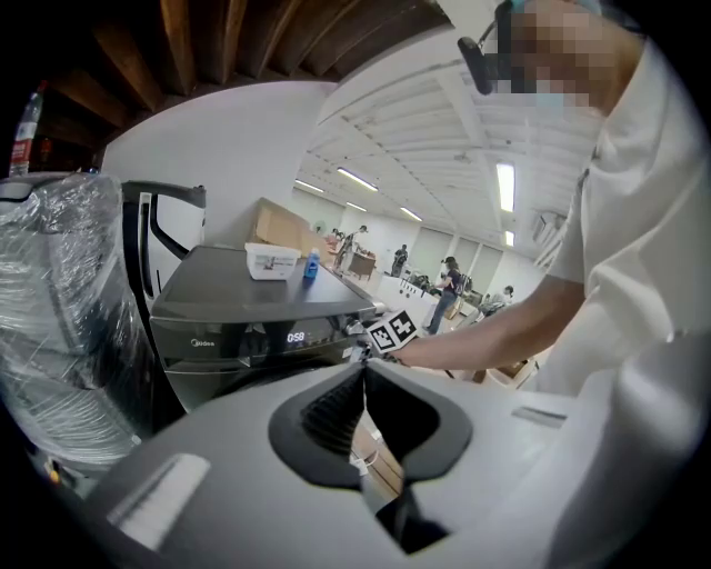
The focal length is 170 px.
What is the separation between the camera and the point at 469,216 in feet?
11.592

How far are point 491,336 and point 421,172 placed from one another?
3.369 m

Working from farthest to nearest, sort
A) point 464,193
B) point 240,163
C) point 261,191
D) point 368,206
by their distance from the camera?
1. point 368,206
2. point 464,193
3. point 261,191
4. point 240,163

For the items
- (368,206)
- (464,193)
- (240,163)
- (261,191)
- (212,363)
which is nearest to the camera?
(212,363)

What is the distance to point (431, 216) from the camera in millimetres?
4668

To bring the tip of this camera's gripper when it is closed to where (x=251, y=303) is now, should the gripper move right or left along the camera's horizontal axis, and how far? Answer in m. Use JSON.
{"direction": "left", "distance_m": 0.251}

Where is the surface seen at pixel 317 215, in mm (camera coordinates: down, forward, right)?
(-2226, 5390, -1420)

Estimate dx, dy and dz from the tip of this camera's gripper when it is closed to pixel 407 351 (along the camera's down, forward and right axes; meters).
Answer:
(0.099, 0.225, 0.095)

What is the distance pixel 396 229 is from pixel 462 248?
2.025 metres

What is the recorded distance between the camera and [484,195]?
2361 mm

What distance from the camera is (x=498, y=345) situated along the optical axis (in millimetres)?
244

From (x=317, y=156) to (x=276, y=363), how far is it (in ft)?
14.692

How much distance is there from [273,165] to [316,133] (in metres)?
1.941

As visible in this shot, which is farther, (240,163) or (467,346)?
(240,163)

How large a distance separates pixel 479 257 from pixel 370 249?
10.535ft

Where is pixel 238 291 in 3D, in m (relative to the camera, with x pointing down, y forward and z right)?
(0.028, 0.361, -0.297)

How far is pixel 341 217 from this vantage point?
5.250m

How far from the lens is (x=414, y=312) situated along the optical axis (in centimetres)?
333.8

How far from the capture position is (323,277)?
0.683 meters

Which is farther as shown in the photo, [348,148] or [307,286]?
[348,148]

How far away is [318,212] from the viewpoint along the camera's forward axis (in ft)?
17.648

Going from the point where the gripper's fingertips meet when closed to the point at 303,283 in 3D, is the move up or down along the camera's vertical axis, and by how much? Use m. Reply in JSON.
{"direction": "up", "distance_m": 0.042}

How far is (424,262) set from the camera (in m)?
4.723

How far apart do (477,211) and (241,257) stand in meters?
4.231

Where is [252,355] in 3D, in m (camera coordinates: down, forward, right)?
(0.162, 0.311, -0.231)

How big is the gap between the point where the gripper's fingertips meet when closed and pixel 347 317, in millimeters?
361

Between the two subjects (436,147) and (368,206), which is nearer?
(436,147)
